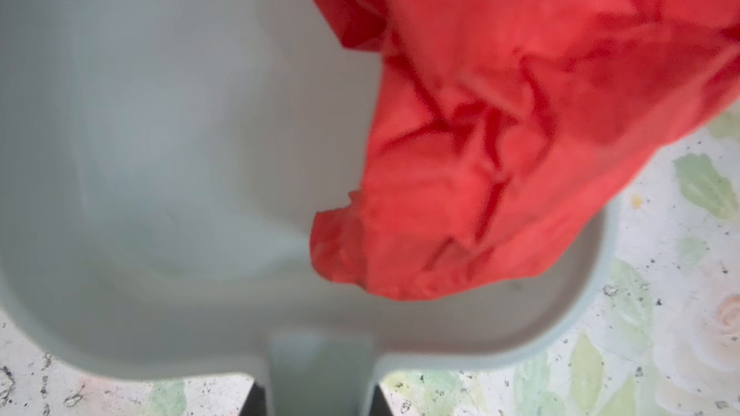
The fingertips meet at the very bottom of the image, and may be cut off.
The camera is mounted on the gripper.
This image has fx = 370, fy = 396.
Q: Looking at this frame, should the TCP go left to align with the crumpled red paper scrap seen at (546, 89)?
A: No.
